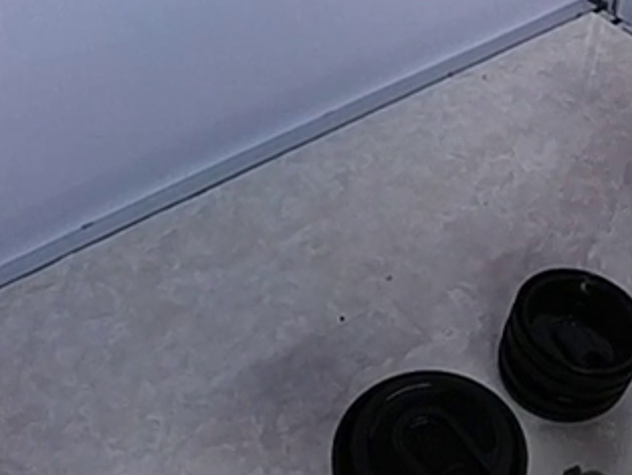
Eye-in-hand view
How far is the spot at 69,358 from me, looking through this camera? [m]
about 0.482m
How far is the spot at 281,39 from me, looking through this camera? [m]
about 0.583m
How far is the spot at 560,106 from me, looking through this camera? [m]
about 0.642m
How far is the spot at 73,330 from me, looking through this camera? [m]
about 0.497m
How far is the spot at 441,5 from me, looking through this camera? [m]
about 0.663m
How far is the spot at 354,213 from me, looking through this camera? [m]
about 0.563m
